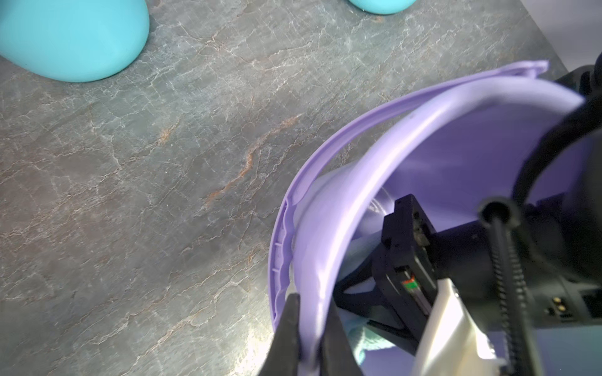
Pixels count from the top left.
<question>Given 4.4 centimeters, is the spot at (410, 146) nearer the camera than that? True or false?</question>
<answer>False.</answer>
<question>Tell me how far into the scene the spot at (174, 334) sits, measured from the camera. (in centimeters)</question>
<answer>The camera is 23.7 centimeters from the spot at (174, 334).</answer>
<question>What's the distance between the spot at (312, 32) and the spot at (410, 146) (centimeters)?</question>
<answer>Around 33.9 centimeters, point to point.</answer>
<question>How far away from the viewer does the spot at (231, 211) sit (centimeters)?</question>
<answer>27.0 centimeters or so.</answer>
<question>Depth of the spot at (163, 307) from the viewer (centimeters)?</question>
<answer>24.1 centimeters or so.</answer>
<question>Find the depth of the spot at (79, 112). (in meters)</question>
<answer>0.270 meters or so.</answer>
